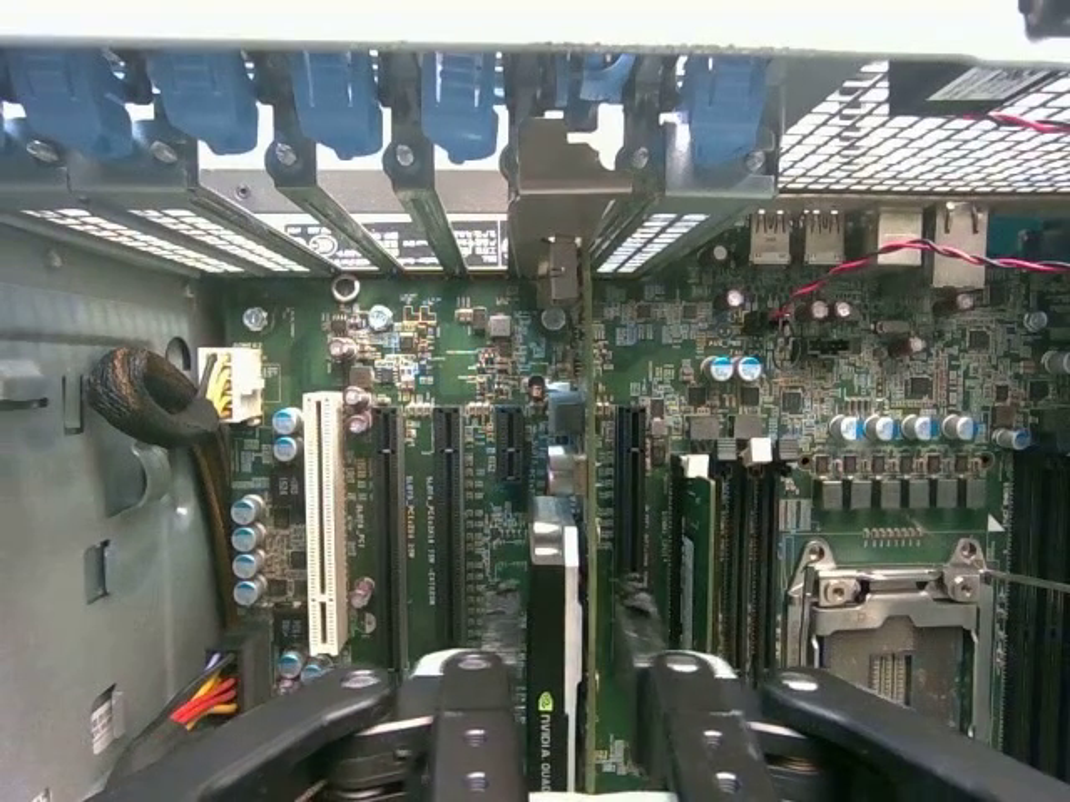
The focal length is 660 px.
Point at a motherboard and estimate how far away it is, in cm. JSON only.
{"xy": [793, 466], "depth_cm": 22.9}
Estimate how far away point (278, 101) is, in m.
0.109
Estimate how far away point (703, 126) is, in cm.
10.5
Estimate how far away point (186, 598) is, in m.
0.207
